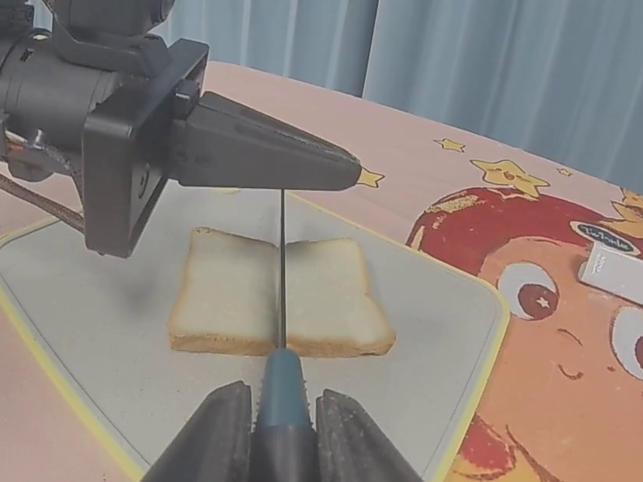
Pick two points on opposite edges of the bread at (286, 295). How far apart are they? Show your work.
True size ≈ 9.2 cm
Edges: (180, 288), (378, 302)
Size in the image = √((378 - 180)² + (302 - 288)²) = 198 px
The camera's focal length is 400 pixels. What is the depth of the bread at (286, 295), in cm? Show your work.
Depth = focal length × true size / size in the image = 400 × 9.2 / 198 = 18.6 cm
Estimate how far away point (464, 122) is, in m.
0.956
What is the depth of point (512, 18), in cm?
82.3
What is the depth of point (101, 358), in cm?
15.9
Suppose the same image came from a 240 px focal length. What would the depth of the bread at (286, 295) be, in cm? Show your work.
Depth = focal length × true size / size in the image = 240 × 9.2 / 198 = 11.2 cm
